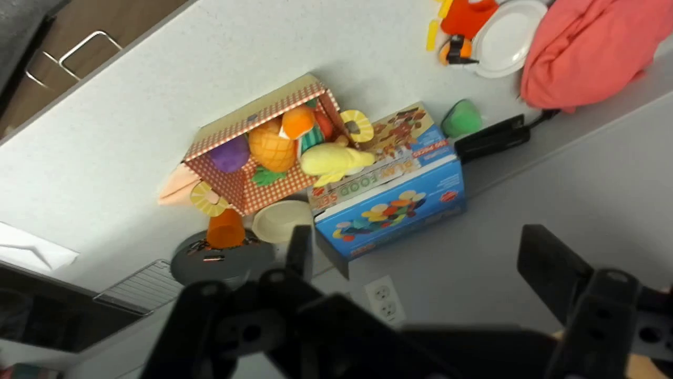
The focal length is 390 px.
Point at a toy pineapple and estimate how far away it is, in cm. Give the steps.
Pixel: (272, 147)
Opposite edges: (262, 166), (279, 135)
Apparent size = √((279 − 262)² + (166 − 135)²) = 35 px
Real size ≈ 6.4 cm
Depth = focal length × real size ÷ apparent size = 390 × 6.4 ÷ 35 = 71.3 cm
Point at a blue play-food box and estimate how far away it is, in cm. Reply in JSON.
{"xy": [391, 202], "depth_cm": 71.9}
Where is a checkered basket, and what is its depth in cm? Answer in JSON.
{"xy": [252, 109], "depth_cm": 66.1}
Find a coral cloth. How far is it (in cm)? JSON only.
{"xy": [591, 52], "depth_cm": 72.1}
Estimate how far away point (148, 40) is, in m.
0.565
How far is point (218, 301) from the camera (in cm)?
10.3
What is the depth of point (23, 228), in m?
0.777
